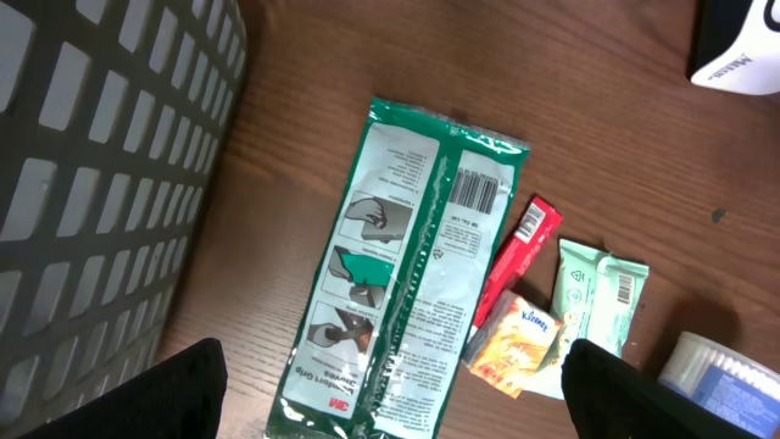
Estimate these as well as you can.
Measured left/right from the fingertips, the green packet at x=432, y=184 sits 0.032 meters to the right.
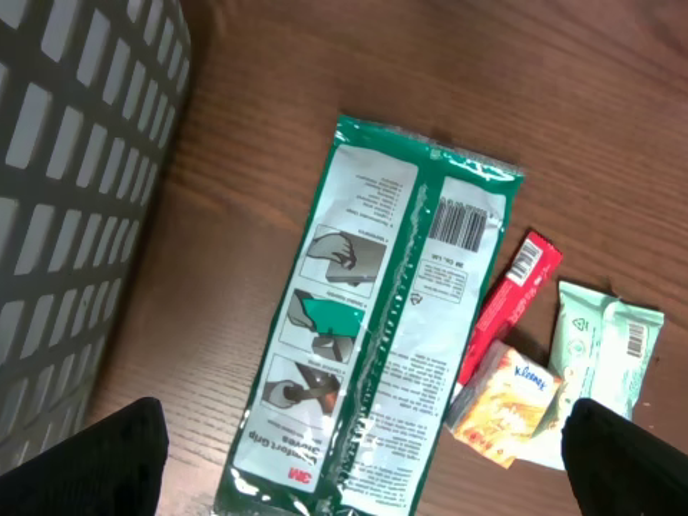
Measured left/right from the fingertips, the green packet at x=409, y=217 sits 0.032 meters to the right.
